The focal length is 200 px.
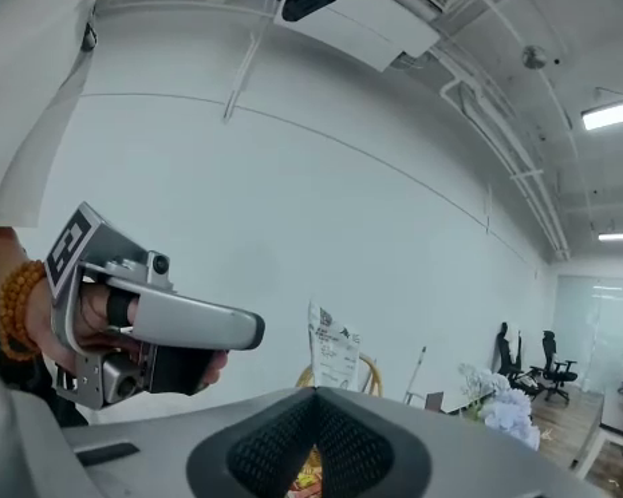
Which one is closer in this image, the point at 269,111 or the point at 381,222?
the point at 269,111

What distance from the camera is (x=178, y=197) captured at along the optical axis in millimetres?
696

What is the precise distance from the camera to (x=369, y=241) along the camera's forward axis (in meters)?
0.998

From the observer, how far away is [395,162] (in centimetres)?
114.3

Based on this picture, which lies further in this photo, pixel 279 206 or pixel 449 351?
pixel 449 351

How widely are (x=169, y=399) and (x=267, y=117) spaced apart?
1.294 metres

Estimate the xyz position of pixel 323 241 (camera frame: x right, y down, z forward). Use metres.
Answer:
(0.053, -0.034, 0.902)

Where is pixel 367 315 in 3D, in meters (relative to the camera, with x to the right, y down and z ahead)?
(0.286, 0.330, 0.952)

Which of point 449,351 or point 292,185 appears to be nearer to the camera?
point 292,185

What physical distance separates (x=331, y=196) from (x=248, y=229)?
41.2cm

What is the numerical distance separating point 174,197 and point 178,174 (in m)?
0.095

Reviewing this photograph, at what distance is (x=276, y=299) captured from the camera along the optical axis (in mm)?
789

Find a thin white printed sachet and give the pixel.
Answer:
(334, 343)

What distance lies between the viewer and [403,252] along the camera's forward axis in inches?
42.73

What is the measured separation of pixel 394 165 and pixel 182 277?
4.026 feet

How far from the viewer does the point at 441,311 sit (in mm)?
1192

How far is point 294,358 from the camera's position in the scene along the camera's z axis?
2.574ft

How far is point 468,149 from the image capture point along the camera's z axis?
161.5cm
